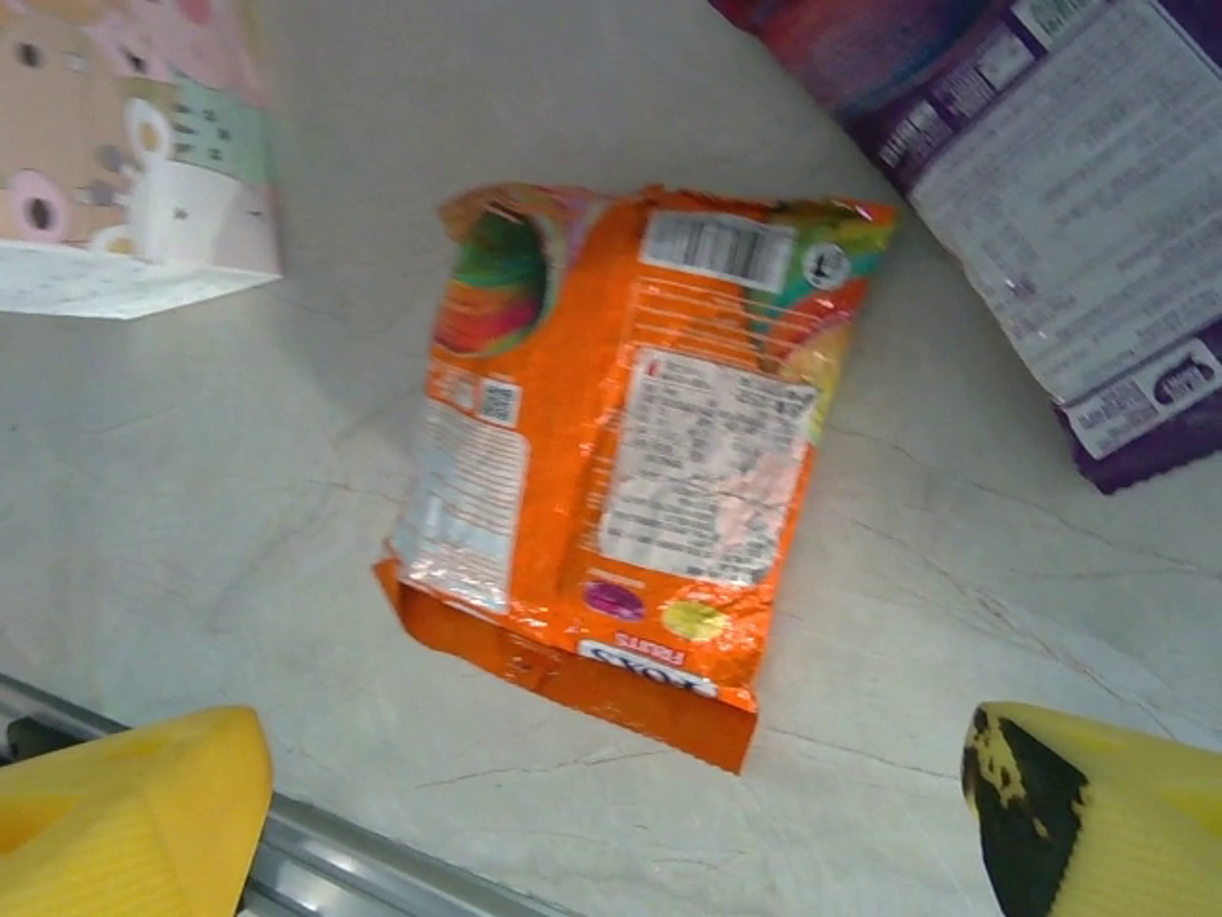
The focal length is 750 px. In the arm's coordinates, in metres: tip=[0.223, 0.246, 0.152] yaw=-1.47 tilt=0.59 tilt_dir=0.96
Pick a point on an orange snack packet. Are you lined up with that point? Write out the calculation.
Orange snack packet: pixel (634, 367)
Where the gripper would land: (830, 544)
Gap right in the image ≈ -0.045 m
Gap up in the image ≈ 0.051 m
Image right, in the arm's axes = (cos(yaw), sin(yaw)) = (cos(-1.47), sin(-1.47)) = (0.101, -0.995)
Image up, in the arm's axes = (-sin(yaw), cos(yaw)) = (0.995, 0.101)
Move = gap right · image right + gap up · image up = -0.045 · (0.101, -0.995) + 0.051 · (0.995, 0.101) = (0.046, 0.050) m
Target = tip + move = (0.223, 0.246) + (0.046, 0.050) = (0.269, 0.296) m
Length of the move = √(0.046² + 0.050²) = 0.068 m
Lined up (within 0.02 m)? 0.068 ≥ 0.02, so no
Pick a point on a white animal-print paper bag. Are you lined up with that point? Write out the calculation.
White animal-print paper bag: pixel (134, 153)
Where the gripper would land: (830, 544)
Gap right in the image ≈ -0.213 m
Gap up in the image ≈ 0.125 m
Image right, in the arm's axes = (cos(yaw), sin(yaw)) = (cos(-1.47), sin(-1.47)) = (0.101, -0.995)
Image up, in the arm's axes = (-sin(yaw), cos(yaw)) = (0.995, 0.101)
Move = gap right · image right + gap up · image up = -0.213 · (0.101, -0.995) + 0.125 · (0.995, 0.101) = (0.103, 0.225) m
Target = tip + move = (0.223, 0.246) + (0.103, 0.225) = (0.326, 0.471) m
Length of the move = √(0.103² + 0.225²) = 0.247 m
Lined up (within 0.02 m)? 0.247 ≥ 0.02, so no
